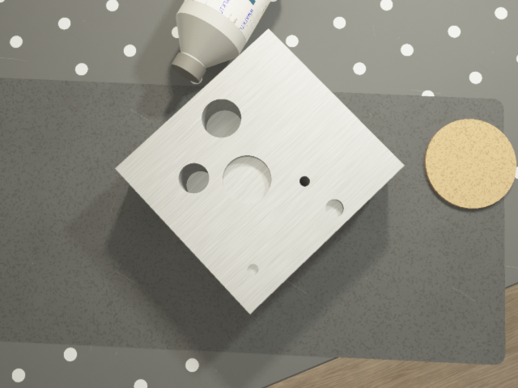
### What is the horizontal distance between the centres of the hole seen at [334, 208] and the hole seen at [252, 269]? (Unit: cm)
8.6

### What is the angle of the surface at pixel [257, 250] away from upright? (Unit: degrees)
90

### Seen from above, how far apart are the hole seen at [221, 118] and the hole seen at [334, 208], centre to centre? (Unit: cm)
12.4

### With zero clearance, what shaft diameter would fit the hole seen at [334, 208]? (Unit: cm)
1.6

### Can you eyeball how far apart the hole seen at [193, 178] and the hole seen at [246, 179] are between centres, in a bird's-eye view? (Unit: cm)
4.5

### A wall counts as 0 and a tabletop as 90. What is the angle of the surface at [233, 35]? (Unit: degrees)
37

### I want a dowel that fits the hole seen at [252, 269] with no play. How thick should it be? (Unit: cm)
0.9

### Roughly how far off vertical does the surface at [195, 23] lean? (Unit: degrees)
51

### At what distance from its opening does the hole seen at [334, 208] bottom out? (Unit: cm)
0.6

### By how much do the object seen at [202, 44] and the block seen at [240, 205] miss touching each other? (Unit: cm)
1.0

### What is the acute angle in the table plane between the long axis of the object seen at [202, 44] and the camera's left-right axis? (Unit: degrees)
61

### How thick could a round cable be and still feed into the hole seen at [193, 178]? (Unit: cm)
2.6

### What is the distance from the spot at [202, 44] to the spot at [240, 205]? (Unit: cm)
14.9

